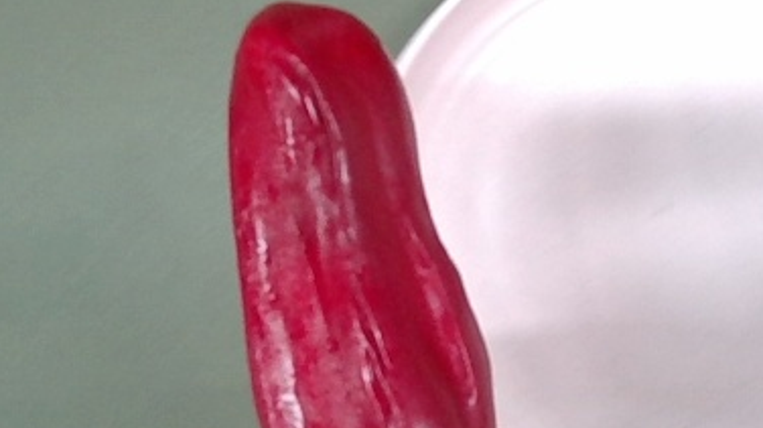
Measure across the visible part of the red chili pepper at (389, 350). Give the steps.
True span ~ 3.4 cm
Edge pixels: (252, 371), (479, 338)
Span in pixels = sqrt((479 - 252)**2 + (371 - 338)**2) = 229 px
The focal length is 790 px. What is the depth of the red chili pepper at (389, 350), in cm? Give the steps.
Depth = focal length * true span / span in pixels = 790 * 3.4 / 229 = 11.7 cm
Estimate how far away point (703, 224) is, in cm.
25.2
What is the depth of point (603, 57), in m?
0.250
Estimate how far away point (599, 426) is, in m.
0.260
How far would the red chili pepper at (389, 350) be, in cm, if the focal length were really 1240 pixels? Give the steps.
Depth = focal length * true span / span in pixels = 1240 * 3.4 / 229 = 18.4 cm
